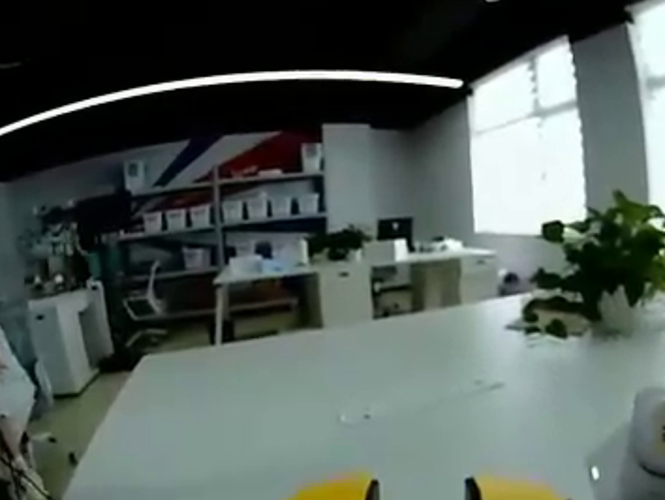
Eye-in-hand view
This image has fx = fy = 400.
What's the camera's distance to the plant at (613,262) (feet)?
approx. 2.5 feet
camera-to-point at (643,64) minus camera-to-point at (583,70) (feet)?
approx. -1.9 feet
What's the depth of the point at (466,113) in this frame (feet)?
approx. 15.4 feet
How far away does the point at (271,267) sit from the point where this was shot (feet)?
approx. 11.0 feet
